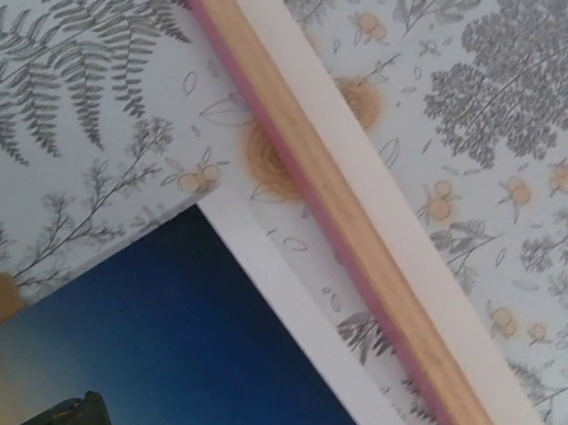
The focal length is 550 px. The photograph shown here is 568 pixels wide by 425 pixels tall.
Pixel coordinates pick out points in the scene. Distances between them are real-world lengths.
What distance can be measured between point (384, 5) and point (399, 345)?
0.182m

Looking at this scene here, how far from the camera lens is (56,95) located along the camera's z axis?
25.8 centimetres

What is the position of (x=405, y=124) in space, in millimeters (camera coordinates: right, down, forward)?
(63, -45, 277)

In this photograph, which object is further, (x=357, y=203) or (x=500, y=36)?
(x=500, y=36)

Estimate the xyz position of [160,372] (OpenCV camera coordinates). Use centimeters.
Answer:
(-4.8, 6.4, 22.5)

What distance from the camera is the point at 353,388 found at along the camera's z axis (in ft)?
0.766

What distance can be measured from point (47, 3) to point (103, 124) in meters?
0.066

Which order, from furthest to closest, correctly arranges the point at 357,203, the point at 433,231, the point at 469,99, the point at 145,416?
the point at 469,99 → the point at 433,231 → the point at 357,203 → the point at 145,416

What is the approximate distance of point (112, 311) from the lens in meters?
0.230

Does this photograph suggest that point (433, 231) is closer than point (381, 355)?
No

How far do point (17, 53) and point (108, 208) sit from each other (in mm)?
83

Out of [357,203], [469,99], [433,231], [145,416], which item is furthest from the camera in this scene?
[469,99]

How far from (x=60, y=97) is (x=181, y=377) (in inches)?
5.28

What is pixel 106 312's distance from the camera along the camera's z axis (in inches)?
9.05

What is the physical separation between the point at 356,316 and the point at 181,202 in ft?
0.304

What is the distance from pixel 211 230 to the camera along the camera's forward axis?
0.246 m

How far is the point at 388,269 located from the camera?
0.233 m

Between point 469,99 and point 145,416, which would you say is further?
point 469,99

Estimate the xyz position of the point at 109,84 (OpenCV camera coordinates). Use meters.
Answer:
(-0.078, -0.058, 0.262)

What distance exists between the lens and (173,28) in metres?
0.275

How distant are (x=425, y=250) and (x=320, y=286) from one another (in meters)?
0.054

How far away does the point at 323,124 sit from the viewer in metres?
0.270

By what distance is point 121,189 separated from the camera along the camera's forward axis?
0.815 ft
